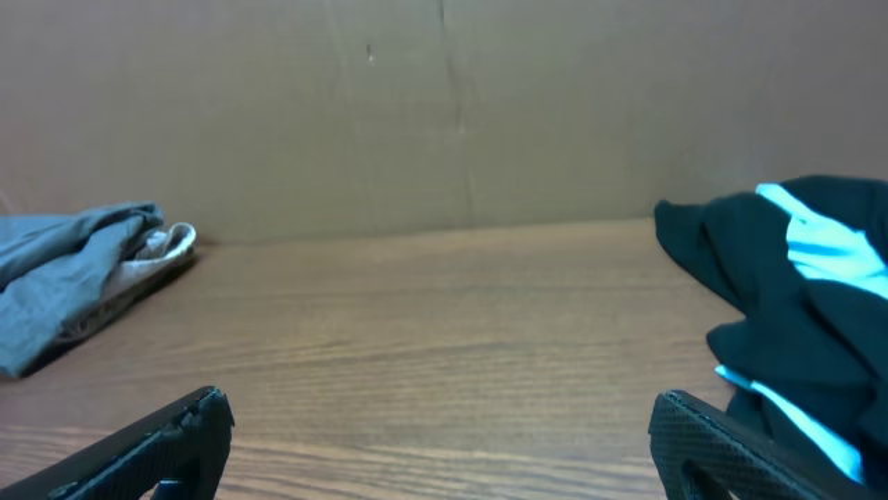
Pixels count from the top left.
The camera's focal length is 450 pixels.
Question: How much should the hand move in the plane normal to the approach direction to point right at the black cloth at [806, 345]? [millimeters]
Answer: 252 mm to the right, 118 mm down.

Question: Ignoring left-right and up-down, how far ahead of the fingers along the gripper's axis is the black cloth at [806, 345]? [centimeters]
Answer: Roughly 18.2 cm.

